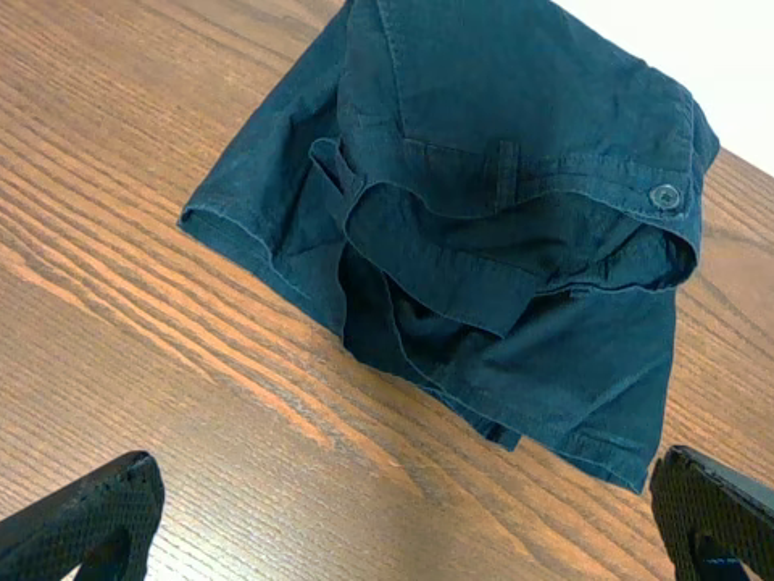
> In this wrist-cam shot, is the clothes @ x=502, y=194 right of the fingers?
Yep.
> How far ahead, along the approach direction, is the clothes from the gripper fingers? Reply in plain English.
For the fingertips to be even with the clothes, the arm must advance 0.240 meters.
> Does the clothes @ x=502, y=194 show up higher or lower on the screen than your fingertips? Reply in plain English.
In the shot, the clothes @ x=502, y=194 appears higher than the fingertips.
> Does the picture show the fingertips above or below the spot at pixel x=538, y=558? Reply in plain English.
The fingertips appear above the spot at pixel x=538, y=558 in the picture.
